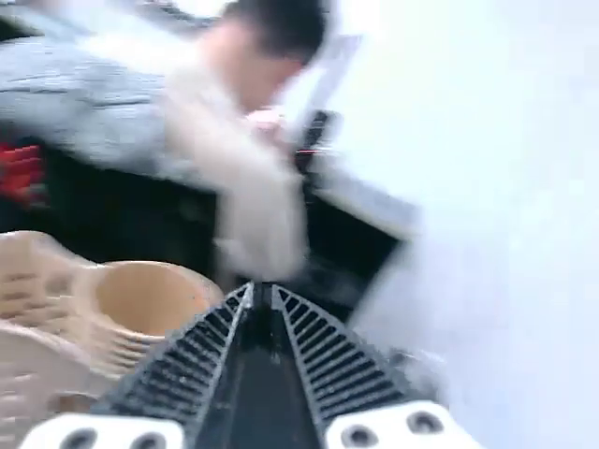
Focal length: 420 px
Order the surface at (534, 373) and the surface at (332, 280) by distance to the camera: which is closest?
the surface at (534, 373)

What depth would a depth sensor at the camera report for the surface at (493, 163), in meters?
about 1.46 meters

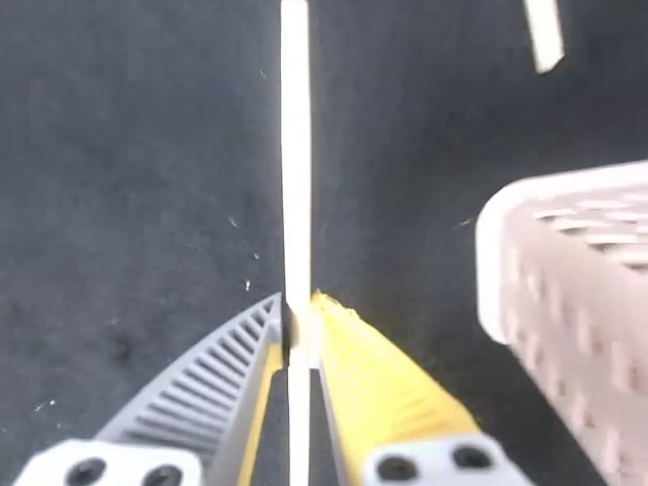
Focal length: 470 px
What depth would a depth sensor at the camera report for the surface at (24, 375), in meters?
about 0.21 meters

